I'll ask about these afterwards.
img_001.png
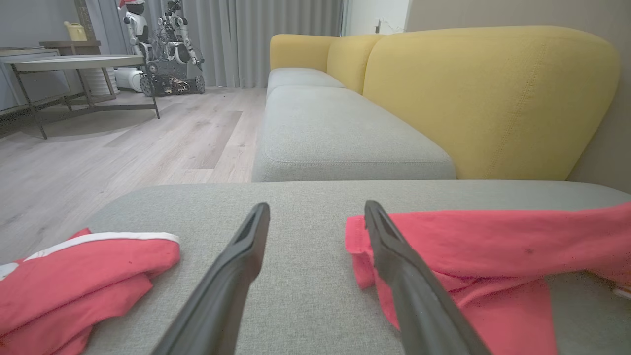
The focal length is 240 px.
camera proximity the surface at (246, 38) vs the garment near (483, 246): garment near (483, 246)
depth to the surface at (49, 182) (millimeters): 1045
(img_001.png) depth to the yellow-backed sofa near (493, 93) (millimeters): 599
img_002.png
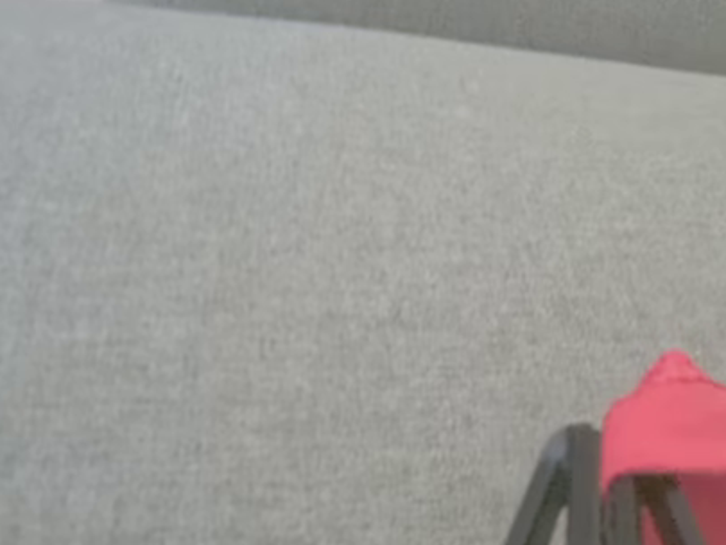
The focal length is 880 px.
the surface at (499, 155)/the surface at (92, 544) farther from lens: surface at (499, 155)
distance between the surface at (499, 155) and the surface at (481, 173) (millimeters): 13
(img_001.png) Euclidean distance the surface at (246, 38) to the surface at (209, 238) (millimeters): 3667
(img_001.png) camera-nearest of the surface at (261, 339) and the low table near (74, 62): surface at (261, 339)
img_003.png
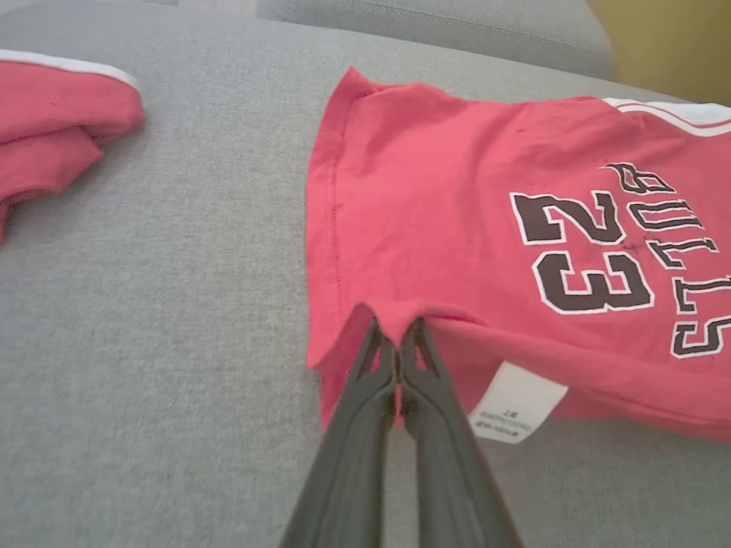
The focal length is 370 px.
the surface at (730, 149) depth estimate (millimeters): 302
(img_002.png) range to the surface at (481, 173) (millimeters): 256
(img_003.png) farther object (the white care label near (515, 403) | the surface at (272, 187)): surface at (272, 187)
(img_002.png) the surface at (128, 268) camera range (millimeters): 216
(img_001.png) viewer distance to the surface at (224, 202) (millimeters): 362
